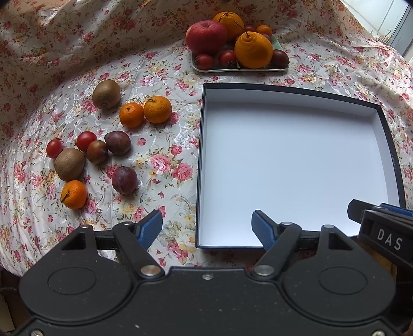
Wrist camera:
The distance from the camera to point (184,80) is 32.5 cm.
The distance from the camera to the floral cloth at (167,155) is 27.4 cm.
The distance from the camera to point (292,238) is 8.3 cm.
